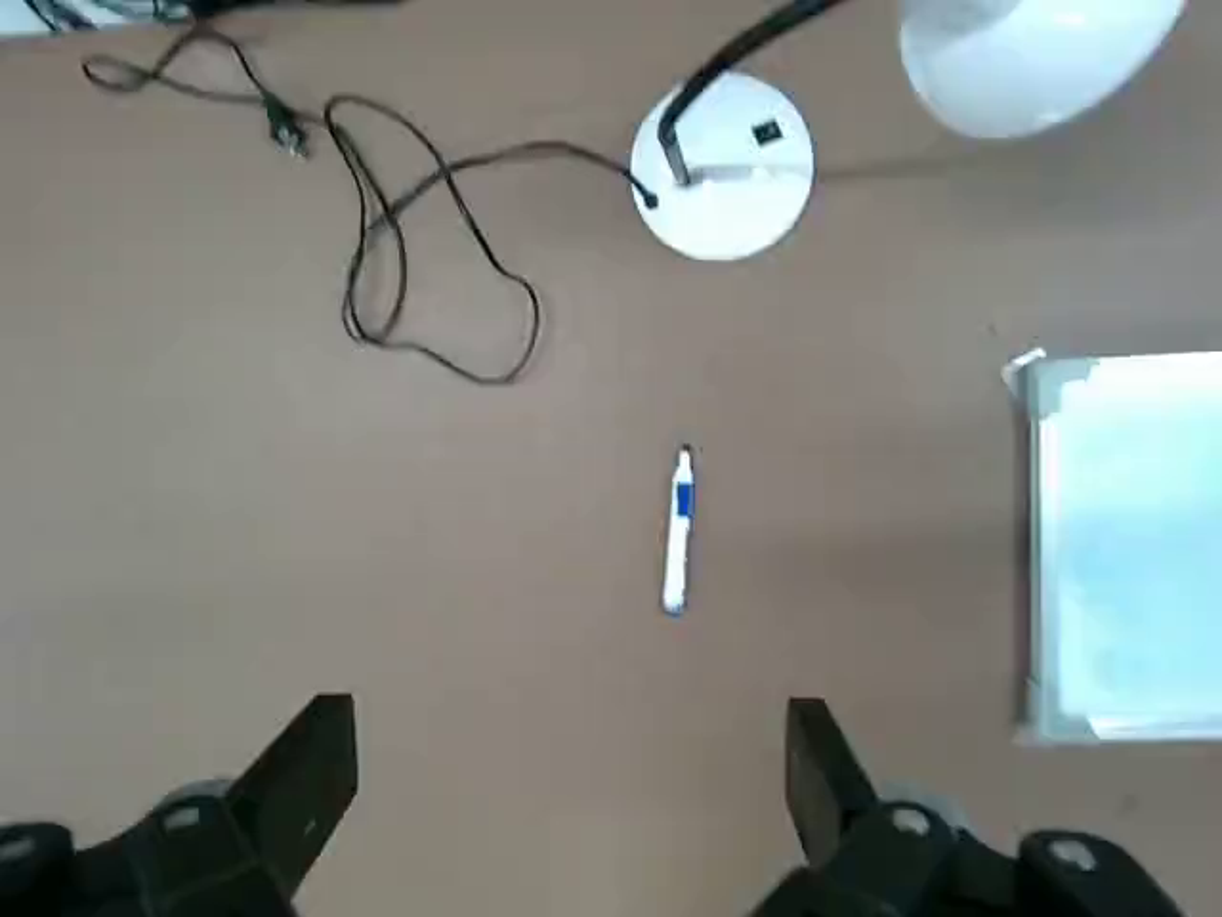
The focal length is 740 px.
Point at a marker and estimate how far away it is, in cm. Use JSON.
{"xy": [684, 476], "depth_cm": 59.2}
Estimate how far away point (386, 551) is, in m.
0.626
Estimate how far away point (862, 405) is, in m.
0.582
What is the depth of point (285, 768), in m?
0.112
